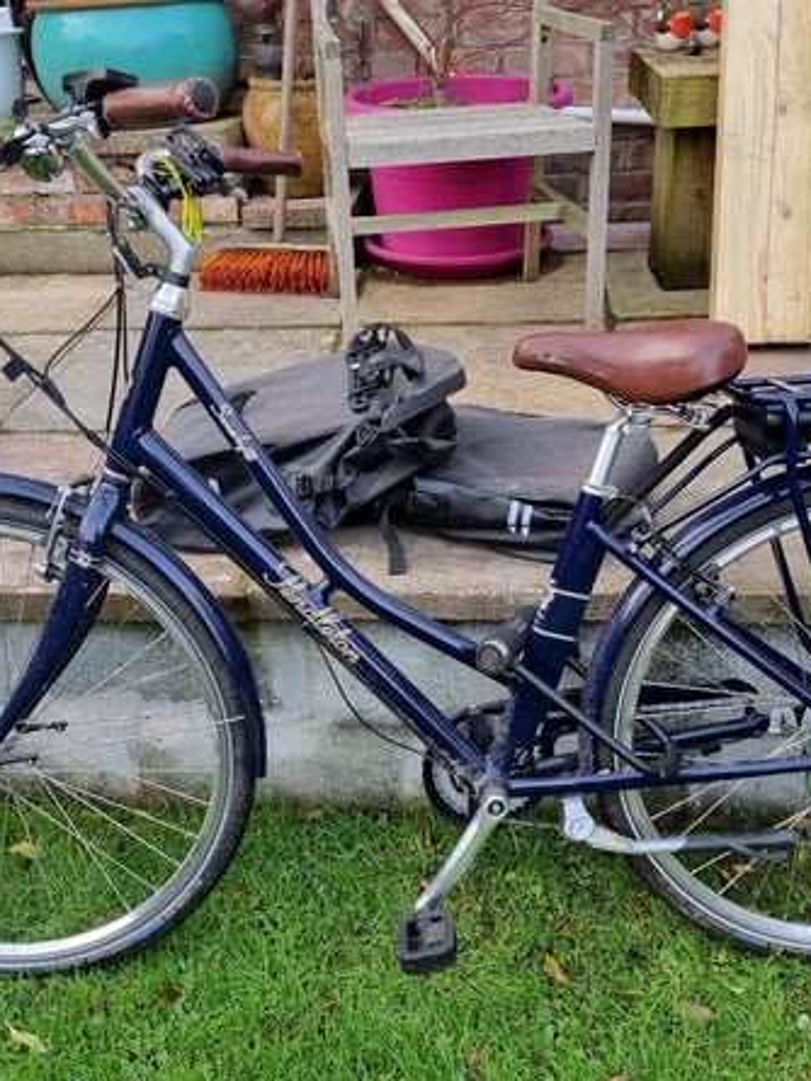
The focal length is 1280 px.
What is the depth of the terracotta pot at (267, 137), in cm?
401.6
